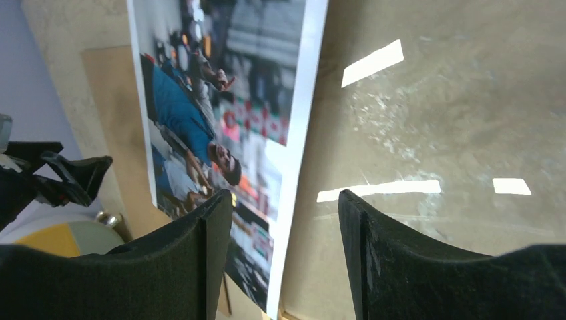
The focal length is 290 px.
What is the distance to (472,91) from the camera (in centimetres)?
16.6

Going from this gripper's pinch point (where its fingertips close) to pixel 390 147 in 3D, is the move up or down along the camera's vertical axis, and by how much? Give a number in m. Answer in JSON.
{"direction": "up", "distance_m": 0.028}

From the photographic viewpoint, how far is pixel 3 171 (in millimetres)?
340

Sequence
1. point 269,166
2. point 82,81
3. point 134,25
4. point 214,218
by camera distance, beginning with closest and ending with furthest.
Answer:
point 214,218 → point 269,166 → point 134,25 → point 82,81

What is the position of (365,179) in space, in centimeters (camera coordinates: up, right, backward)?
(-1.2, 6.1, -22.9)

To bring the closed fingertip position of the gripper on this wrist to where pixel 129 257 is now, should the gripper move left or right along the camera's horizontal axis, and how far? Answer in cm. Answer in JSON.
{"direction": "left", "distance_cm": 3.3}

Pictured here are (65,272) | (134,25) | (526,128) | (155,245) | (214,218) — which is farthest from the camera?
(134,25)

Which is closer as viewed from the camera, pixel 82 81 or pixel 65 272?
pixel 65 272

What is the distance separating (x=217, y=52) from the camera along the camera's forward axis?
0.858 ft

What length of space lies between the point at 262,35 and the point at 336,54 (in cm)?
5.8

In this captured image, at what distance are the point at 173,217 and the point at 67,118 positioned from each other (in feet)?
1.41

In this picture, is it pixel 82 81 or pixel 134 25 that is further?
pixel 82 81

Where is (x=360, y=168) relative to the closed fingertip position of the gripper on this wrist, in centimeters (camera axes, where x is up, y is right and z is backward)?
(1.3, 5.8, -7.9)

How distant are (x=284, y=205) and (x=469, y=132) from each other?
0.505 feet

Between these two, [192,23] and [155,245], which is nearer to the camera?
[155,245]

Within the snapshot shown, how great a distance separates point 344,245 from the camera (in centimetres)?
13.2

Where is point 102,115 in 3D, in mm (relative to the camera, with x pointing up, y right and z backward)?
(90, -334, -515)

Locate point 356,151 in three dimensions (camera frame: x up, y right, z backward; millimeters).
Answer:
(10, 53, -225)

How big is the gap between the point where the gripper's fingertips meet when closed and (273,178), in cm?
10.9

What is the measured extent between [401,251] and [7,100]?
859 mm

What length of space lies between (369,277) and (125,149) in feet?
1.69

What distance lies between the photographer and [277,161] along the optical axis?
9.80 inches

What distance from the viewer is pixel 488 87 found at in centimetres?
16.1

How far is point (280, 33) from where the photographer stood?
207mm

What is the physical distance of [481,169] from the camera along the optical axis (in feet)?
0.58

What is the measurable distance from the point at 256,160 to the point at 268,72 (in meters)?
0.08

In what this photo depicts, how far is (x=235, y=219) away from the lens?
33.0 centimetres
